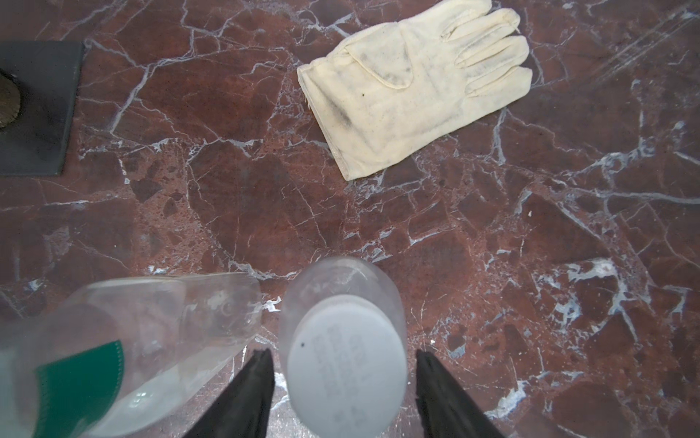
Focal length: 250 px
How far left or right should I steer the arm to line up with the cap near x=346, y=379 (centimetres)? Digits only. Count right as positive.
0.1

